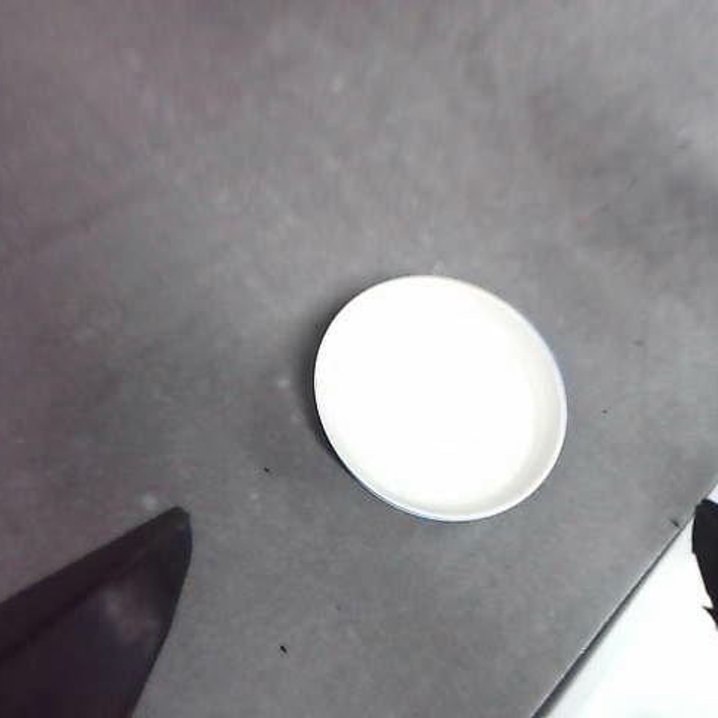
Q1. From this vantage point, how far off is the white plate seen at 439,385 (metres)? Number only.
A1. 0.551

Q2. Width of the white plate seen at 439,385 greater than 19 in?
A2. No.

